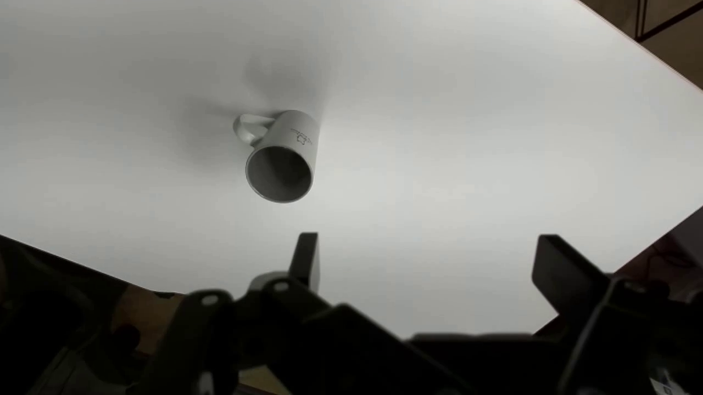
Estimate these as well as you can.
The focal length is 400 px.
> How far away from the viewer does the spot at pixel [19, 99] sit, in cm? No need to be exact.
59 centimeters
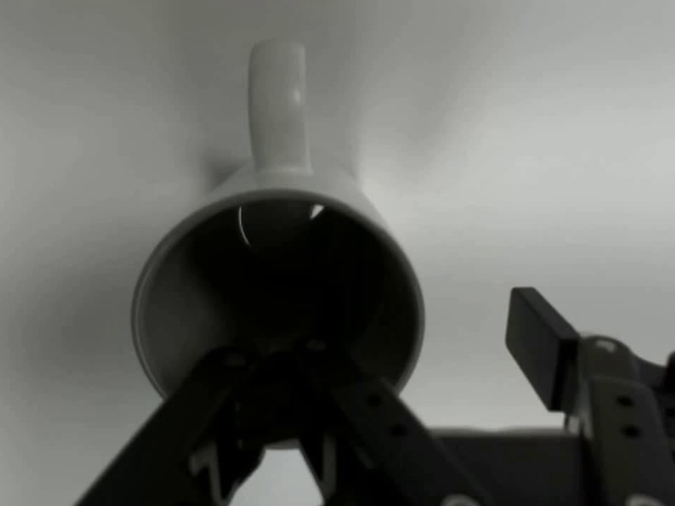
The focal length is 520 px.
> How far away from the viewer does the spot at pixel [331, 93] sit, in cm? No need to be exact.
24 centimeters
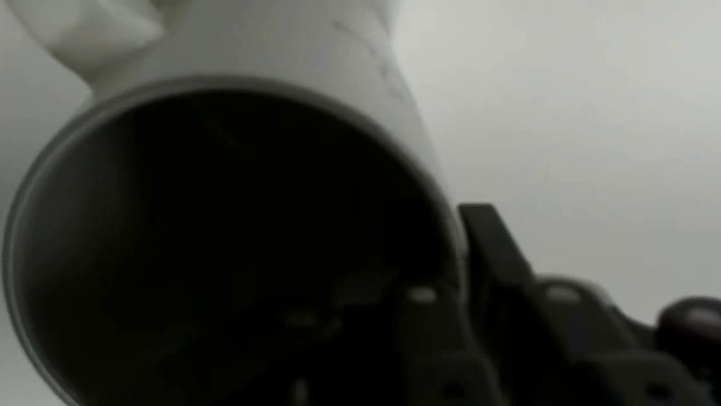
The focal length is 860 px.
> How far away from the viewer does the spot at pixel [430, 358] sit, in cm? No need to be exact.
11 centimeters
